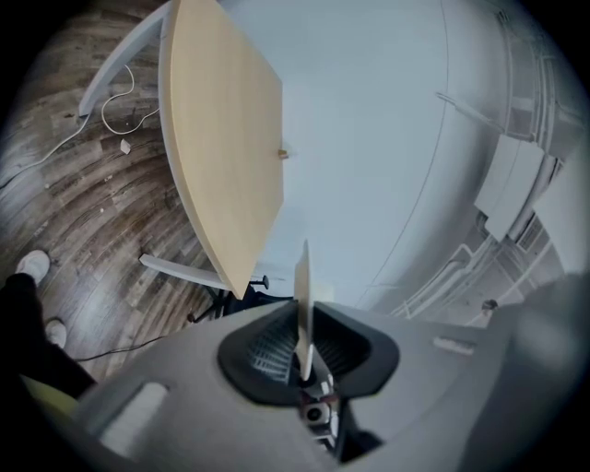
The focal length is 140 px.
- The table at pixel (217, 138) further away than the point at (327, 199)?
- no
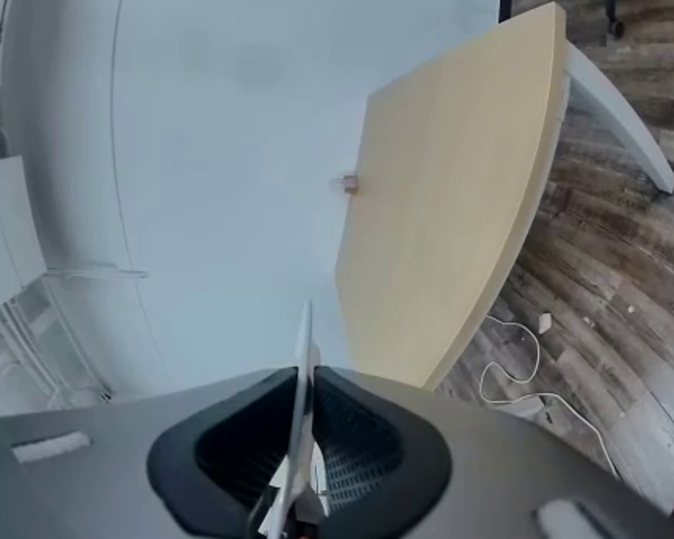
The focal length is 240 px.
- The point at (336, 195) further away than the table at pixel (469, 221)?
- yes
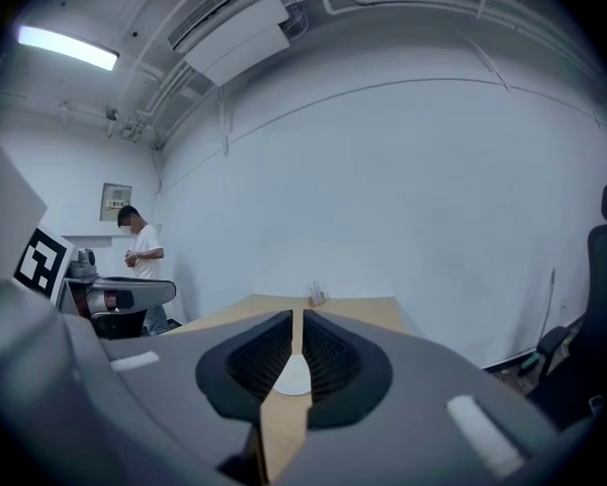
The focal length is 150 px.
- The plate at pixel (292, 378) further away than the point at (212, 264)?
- no
